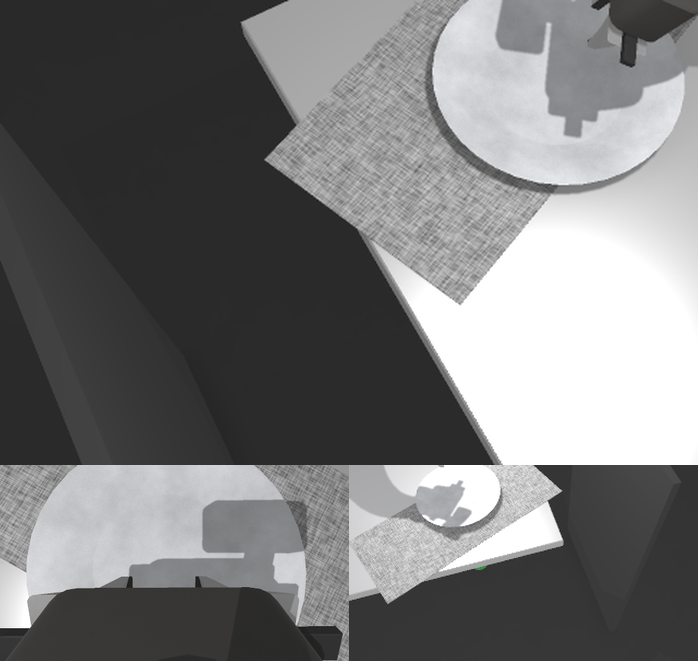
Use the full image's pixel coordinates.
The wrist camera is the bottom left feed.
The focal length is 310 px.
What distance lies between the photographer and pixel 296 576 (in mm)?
278

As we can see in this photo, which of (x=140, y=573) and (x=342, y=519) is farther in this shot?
(x=342, y=519)

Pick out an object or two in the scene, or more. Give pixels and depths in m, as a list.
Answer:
- plate (166, 521): 0.287 m

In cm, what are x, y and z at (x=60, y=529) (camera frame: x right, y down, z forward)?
(-10.0, -3.0, 26.6)

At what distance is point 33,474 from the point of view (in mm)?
283

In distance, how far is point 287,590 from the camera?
278 millimetres

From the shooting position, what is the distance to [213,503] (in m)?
0.291

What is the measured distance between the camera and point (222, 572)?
0.945 feet

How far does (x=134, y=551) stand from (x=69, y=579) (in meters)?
0.063

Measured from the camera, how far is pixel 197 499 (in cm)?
29.2

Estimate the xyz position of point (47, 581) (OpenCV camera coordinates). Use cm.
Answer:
(-10.9, 1.6, 25.9)

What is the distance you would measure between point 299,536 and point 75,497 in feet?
0.673

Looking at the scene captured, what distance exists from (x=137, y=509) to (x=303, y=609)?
186 millimetres

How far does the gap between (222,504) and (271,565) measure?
2.89 inches

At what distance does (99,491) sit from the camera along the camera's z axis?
0.275 meters

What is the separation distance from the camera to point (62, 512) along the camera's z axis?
0.266 metres
